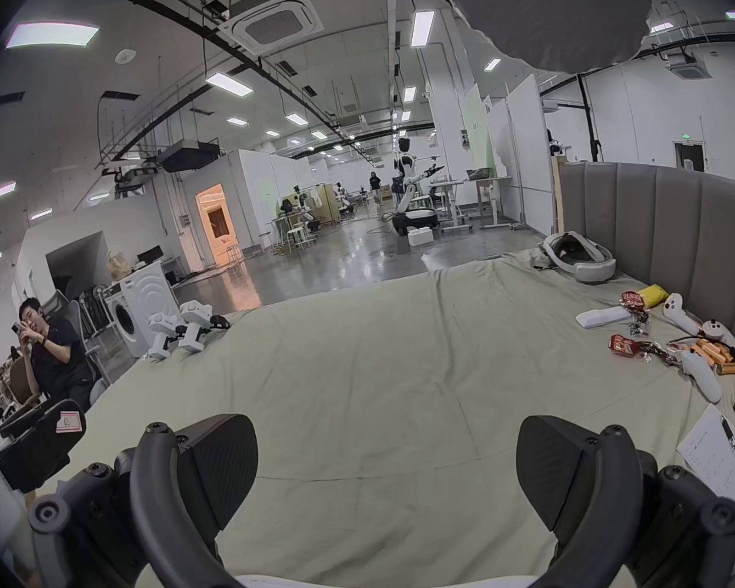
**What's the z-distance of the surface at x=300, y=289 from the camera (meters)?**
3.132 meters, roughly.

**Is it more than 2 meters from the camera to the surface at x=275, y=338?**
no

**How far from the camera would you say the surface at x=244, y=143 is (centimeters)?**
Looks like 631.0 centimeters.

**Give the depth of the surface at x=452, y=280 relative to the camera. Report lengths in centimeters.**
It's roughly 87.1 centimeters from the lens.

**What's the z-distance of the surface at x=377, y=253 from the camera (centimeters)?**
368.9 centimeters.

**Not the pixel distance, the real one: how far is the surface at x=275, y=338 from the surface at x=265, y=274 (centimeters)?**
Straight line: 393.2 centimeters.

